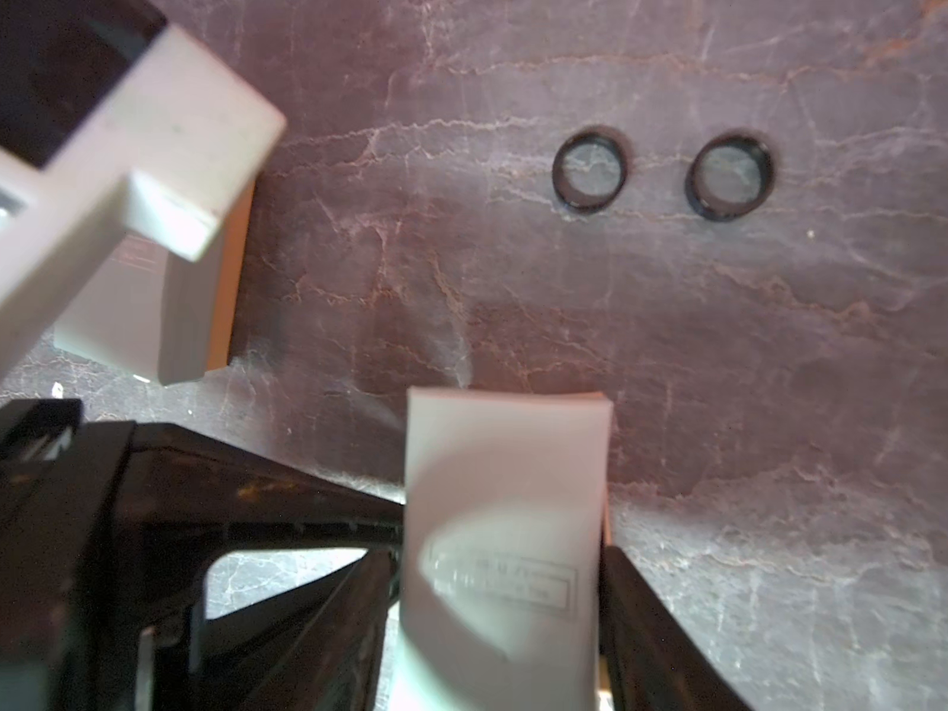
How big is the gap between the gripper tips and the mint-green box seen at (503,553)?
0.8 cm
